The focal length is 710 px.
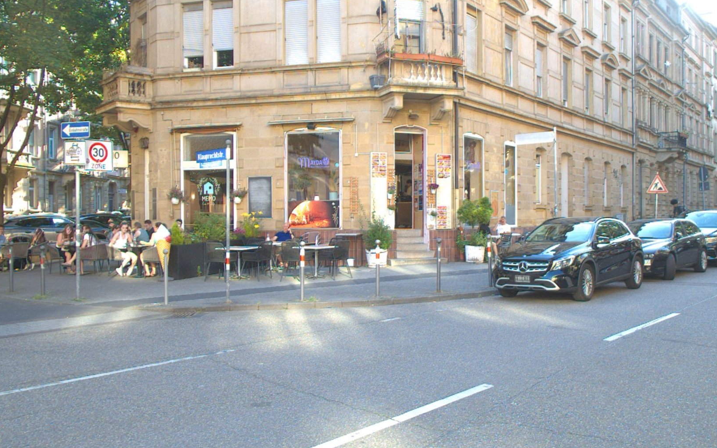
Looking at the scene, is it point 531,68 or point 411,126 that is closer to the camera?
point 411,126

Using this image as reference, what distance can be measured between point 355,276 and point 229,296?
12.9ft

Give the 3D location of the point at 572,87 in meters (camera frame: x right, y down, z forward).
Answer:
(9.04, -5.49, 29.72)

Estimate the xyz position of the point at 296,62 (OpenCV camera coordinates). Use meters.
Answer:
(-1.85, -4.55, 21.11)

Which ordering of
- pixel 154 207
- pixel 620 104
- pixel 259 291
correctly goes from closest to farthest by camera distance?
1. pixel 259 291
2. pixel 154 207
3. pixel 620 104

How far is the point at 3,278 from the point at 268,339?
12544mm

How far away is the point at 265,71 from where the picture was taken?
69.4 feet

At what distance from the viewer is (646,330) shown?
30.7ft

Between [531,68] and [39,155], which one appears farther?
[39,155]

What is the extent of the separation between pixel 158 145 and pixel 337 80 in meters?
6.18

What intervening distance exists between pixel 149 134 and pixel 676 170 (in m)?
35.8

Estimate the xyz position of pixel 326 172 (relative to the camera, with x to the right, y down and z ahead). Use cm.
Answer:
(-114, -178, 2587)

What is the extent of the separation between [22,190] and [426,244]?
36770 mm

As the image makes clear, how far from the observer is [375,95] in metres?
20.1

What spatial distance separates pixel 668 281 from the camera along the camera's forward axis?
1645 cm

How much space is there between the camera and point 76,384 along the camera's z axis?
696 centimetres

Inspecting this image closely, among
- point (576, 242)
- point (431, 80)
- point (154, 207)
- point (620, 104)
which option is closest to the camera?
point (576, 242)

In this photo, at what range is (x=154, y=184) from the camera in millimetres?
22778

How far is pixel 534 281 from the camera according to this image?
509 inches

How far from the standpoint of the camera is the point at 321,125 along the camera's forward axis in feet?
67.7

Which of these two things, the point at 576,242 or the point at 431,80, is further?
the point at 431,80

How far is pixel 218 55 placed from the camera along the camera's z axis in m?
22.0

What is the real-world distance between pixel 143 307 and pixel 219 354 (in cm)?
529
